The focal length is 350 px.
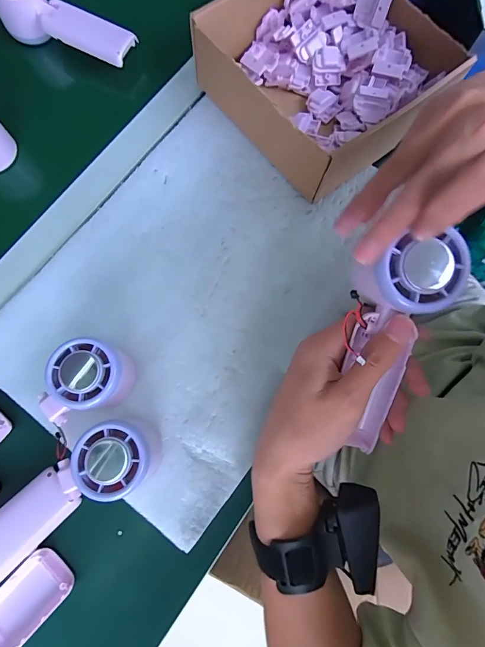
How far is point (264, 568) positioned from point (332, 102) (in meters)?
0.45

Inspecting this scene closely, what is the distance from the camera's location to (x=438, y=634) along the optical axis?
218mm

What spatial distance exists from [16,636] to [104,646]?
0.231 feet

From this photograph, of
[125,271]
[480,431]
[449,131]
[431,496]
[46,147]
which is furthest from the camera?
[46,147]

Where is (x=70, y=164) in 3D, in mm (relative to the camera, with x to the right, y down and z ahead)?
(-289, -266, 590)

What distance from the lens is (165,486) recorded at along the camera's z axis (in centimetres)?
30.6

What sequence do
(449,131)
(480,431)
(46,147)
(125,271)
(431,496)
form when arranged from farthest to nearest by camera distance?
(46,147), (125,271), (431,496), (480,431), (449,131)

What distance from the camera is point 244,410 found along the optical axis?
0.32 metres

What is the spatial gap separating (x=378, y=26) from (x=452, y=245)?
0.32 metres

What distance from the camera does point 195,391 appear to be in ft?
1.05

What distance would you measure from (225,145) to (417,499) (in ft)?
1.27

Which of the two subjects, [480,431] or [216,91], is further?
[216,91]

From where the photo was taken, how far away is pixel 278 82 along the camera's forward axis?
38.8 centimetres

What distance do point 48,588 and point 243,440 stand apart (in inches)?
7.77

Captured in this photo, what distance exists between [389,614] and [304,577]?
0.290 feet

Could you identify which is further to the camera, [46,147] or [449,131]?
[46,147]

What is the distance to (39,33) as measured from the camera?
1.342ft

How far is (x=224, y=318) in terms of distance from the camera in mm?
338

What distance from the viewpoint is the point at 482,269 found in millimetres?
637

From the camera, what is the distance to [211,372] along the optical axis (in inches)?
12.76

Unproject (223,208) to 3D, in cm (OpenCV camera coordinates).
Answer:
(-1.9, -11.9, 36.3)

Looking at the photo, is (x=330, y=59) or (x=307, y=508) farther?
(x=330, y=59)

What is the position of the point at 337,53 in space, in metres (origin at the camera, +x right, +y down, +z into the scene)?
(0.104, -0.293, 0.376)
